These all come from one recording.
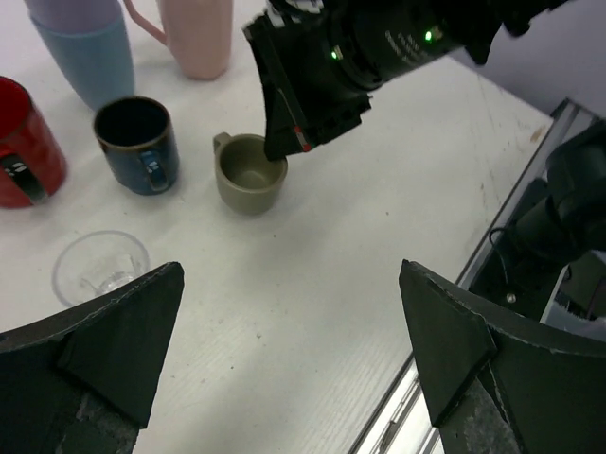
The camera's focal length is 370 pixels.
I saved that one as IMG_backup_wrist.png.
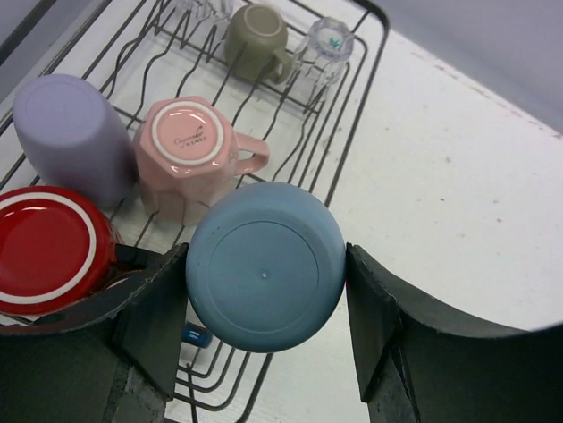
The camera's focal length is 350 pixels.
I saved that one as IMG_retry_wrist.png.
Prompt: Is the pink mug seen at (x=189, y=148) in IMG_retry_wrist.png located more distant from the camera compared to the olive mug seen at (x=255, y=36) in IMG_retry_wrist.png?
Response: No

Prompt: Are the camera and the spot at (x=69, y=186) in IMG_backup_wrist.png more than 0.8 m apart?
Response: No

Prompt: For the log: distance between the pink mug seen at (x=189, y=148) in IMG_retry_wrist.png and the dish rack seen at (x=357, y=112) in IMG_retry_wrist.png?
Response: Approx. 0.284 m

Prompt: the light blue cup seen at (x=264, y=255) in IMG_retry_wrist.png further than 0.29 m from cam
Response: No

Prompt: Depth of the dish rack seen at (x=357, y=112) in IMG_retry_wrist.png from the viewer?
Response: Approx. 0.449 m

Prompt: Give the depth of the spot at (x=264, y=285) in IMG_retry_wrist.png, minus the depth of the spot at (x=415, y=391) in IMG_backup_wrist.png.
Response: -0.197 m

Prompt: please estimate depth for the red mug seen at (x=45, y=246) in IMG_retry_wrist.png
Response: Approx. 0.215 m

